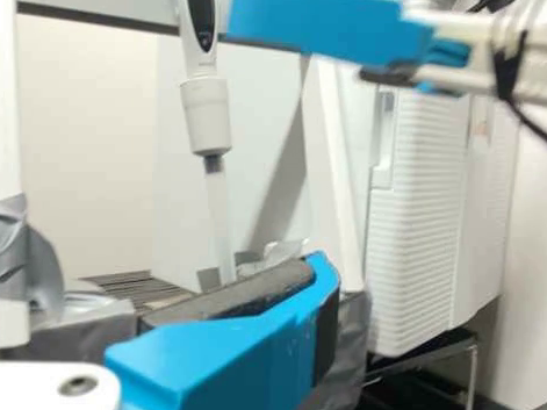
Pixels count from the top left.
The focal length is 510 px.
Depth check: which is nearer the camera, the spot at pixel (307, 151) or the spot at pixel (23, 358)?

spot at pixel (23, 358)

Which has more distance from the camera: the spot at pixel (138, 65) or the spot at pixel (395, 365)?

spot at pixel (138, 65)

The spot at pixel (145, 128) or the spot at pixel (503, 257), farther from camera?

spot at pixel (145, 128)

